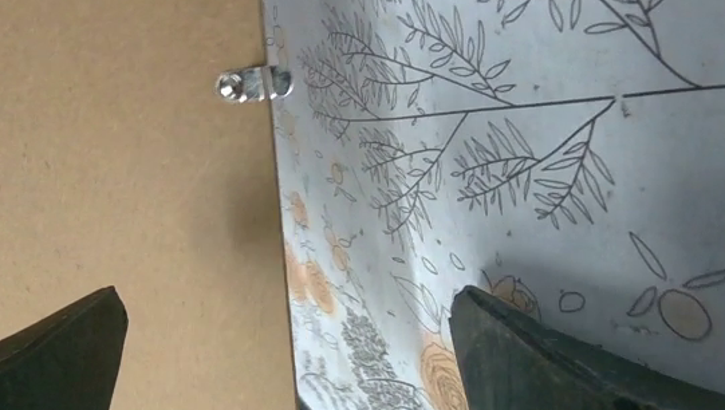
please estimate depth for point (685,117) roughly 9.4 cm
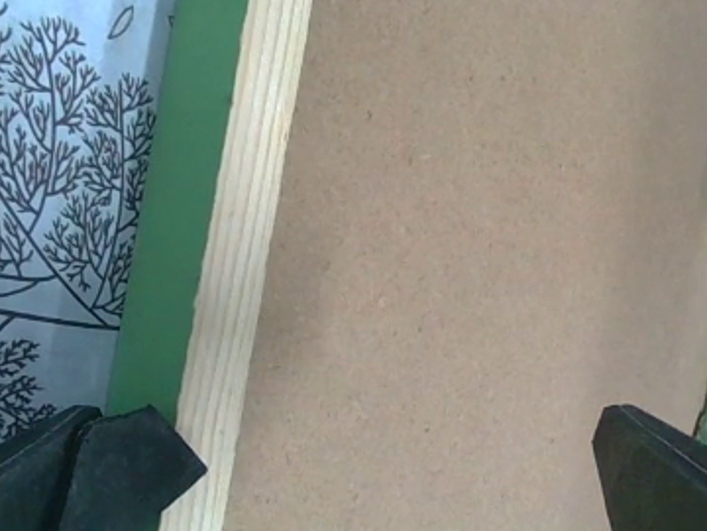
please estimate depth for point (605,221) roughly 28.8 cm
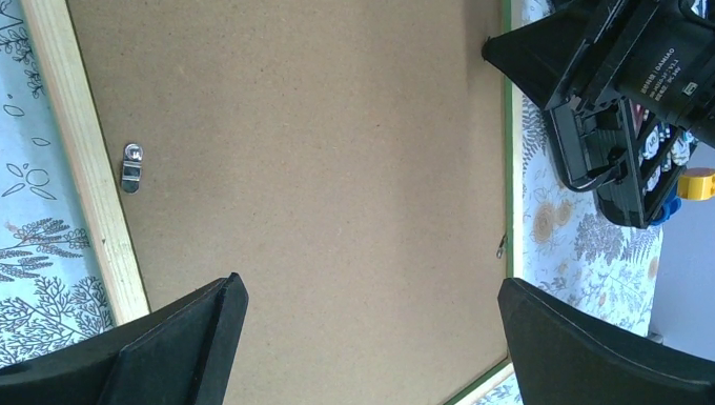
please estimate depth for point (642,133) roughly 47.6 cm
